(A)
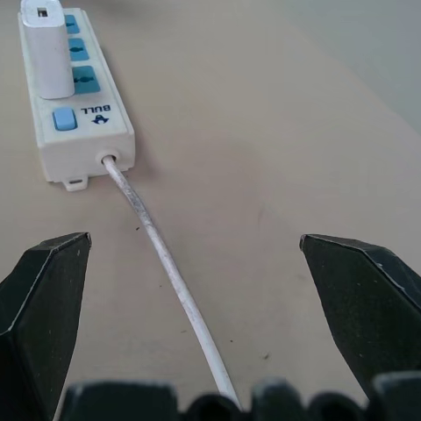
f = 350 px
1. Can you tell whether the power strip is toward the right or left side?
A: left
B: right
A
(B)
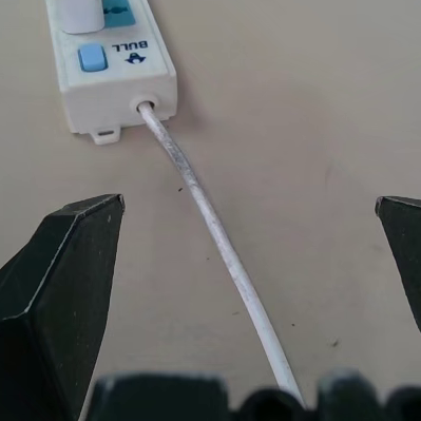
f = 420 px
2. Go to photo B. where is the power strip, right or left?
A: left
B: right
A
